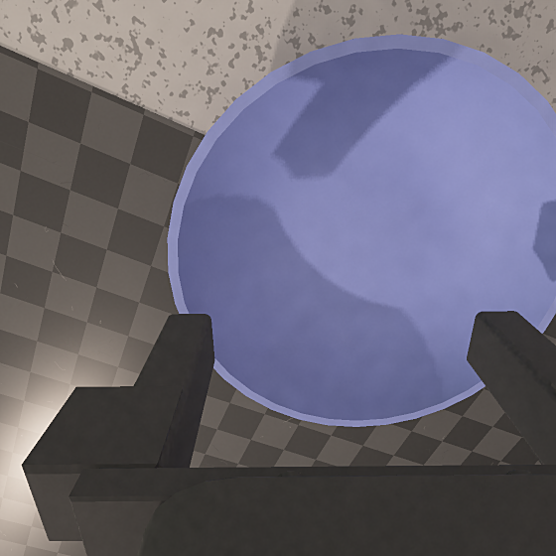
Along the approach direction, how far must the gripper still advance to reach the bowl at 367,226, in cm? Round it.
4 cm.
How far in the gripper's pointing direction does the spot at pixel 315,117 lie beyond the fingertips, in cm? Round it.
3 cm.
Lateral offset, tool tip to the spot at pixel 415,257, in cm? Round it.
Right 3 cm.
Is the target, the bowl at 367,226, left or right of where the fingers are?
Right.
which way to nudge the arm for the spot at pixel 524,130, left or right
Right.
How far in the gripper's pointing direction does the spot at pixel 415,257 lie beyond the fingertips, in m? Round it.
0.04 m.
